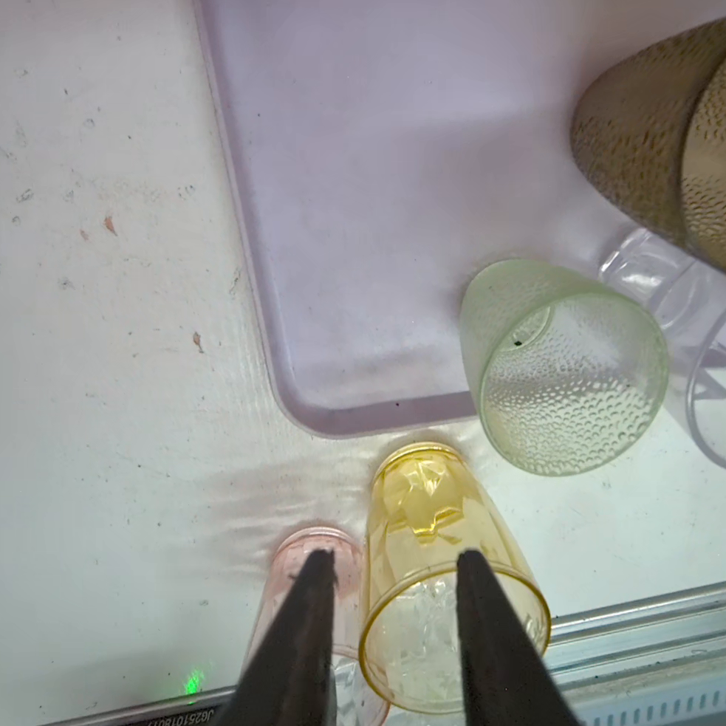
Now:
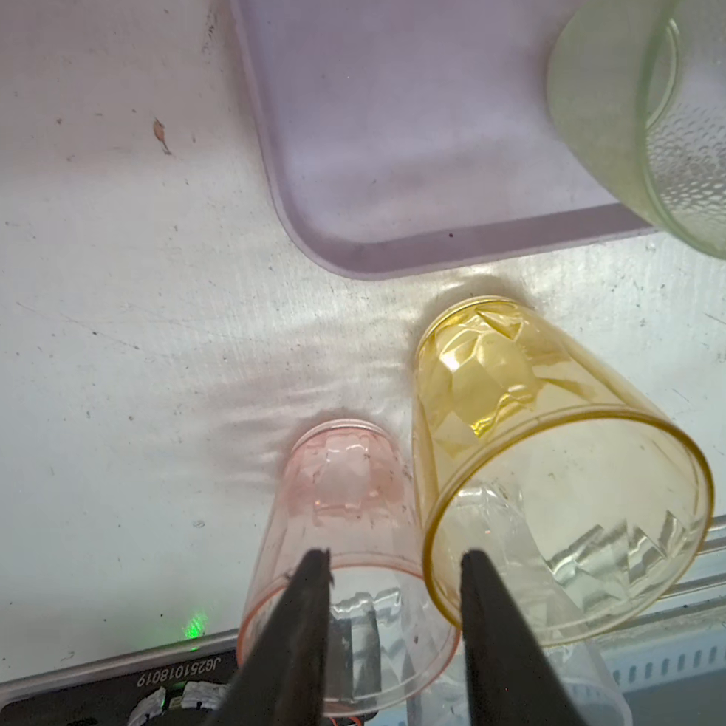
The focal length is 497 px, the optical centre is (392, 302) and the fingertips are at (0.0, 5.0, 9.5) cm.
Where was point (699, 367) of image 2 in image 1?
[589, 492]
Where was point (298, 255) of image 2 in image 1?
[286, 417]
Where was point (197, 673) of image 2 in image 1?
[194, 723]
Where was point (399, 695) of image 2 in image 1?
out of view
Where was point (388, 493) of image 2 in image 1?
[347, 587]
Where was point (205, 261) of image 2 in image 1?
[222, 419]
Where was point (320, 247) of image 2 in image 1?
[303, 414]
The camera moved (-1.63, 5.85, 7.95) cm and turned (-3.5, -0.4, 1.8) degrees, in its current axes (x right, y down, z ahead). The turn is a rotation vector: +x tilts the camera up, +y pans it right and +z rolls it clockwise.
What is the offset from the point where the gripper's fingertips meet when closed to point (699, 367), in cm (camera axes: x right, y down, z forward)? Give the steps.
Same point in image 1: (589, 492)
Lens distortion: small
Without the rotation = (589, 492) rotated by (3.5, 0.4, -1.8) degrees = (594, 452)
Parallax in x = 594 - 699 = -105 px
Pixels from centre = 594 - 392 = 202 px
Depth = (focal length · move right - pixels from centre · move ahead) / parallax = (497 · (-1.63) - 202 · 7.95) / (-105) = (-810.11 - 1605.9) / (-105) = -2416.01 / (-105) = 23.0 cm
Right of the camera ≈ 14.2 cm
Down from the camera ≈ 2.8 cm
Offset = (right, down, depth) - fingertips = (14.2, 2.8, 23.0) - (0.0, 5.0, 9.5) = (14.2, -2.2, 13.5) cm
Between the fingers? no
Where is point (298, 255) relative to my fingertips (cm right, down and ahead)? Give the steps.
Same point in image 1: (286, 417)
Lens distortion: small, but non-square pixels can throw off triangulation
Depth ≈ 18.8 cm
Right of the camera = (x - centre x) · depth / focal length = (298 - 392) · 18.8 / 497 = -3.6 cm
Down from the camera = (y - centre y) · depth / focal length = (255 - 302) · 18.8 / 497 = -1.8 cm
Offset = (right, down, depth) - fingertips = (-3.6, -1.8, 18.8) - (0.0, 5.0, 9.5) = (-3.6, -6.8, 9.3) cm
Between the fingers? no
